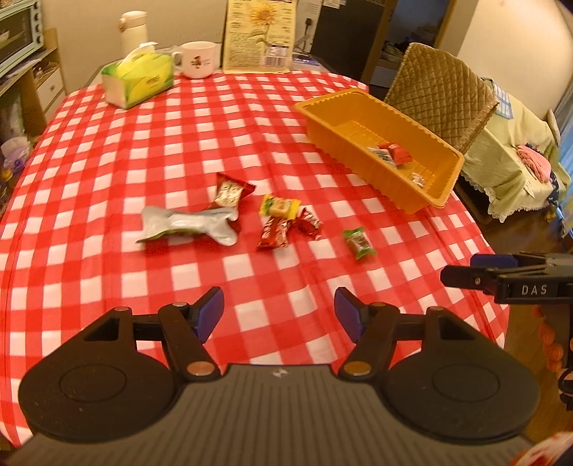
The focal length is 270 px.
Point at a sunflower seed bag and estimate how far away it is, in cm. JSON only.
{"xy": [259, 34], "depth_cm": 56.2}
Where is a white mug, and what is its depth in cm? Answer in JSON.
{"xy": [199, 59], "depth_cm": 51.1}
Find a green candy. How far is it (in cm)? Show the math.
Position in the image: (358, 243)
Endpoints: (351, 229), (365, 256)
Apparent size = sqrt((365 - 351)^2 + (256 - 229)^2) = 30 px
Physical size: about 3.7 cm
Depth = focal length * physical size / apparent size = 270 * 3.7 / 30 = 33.3 cm
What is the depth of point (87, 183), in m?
0.311
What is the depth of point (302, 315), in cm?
25.7
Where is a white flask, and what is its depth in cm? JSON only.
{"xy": [133, 30], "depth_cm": 42.6}
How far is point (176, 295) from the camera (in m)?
0.247
